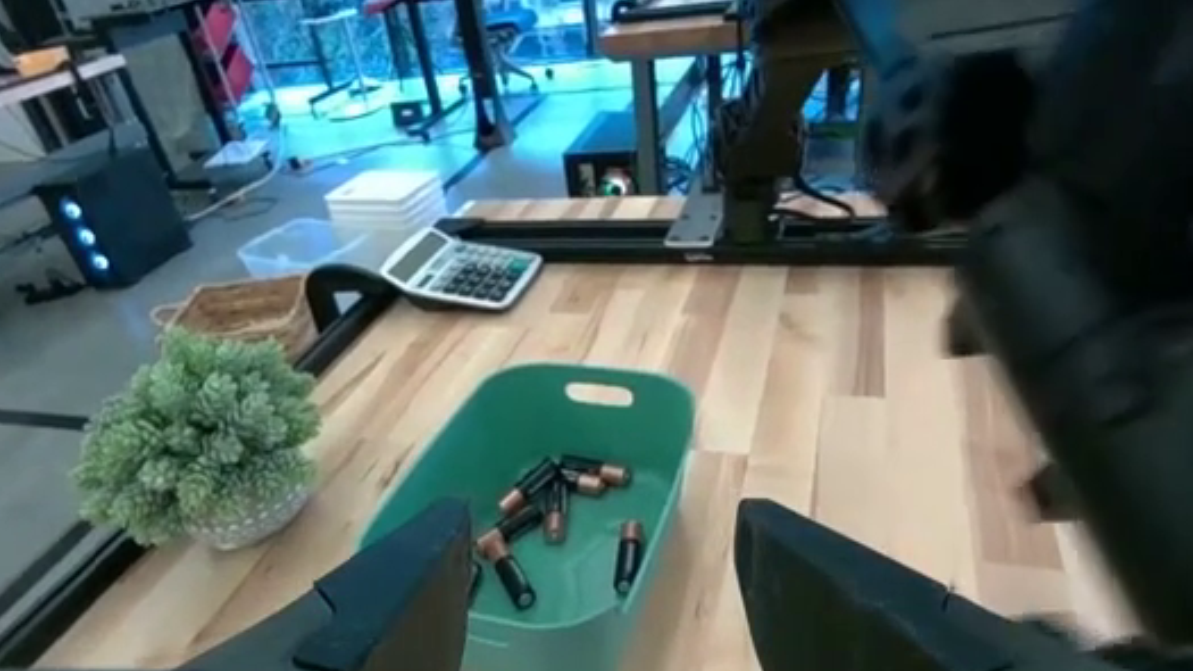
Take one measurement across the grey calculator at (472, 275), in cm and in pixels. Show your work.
Real span: about 15.9 cm
Opposite edges: (389, 255), (526, 289)
Span in pixels = sqrt((526 - 389)^2 + (289 - 255)^2) = 141 px
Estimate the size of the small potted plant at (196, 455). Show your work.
Real span: about 13.1 cm
Opposite edges: (186, 535), (212, 335)
Span in pixels = sqrt((212 - 186)^2 + (535 - 335)^2) = 202 px
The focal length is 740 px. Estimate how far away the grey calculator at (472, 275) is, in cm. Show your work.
Distance from the camera = focal length * real span / span in pixels = 740 * 15.9 / 141 = 83.4 cm
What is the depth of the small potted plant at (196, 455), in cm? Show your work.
Distance from the camera = focal length * real span / span in pixels = 740 * 13.1 / 202 = 48.0 cm
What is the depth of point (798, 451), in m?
0.515
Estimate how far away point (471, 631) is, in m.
0.355
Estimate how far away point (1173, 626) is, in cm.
13.5
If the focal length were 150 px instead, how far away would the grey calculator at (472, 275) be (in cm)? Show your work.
Distance from the camera = focal length * real span / span in pixels = 150 * 15.9 / 141 = 16.9 cm
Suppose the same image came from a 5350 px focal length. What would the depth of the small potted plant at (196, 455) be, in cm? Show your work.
Distance from the camera = focal length * real span / span in pixels = 5350 * 13.1 / 202 = 347.0 cm
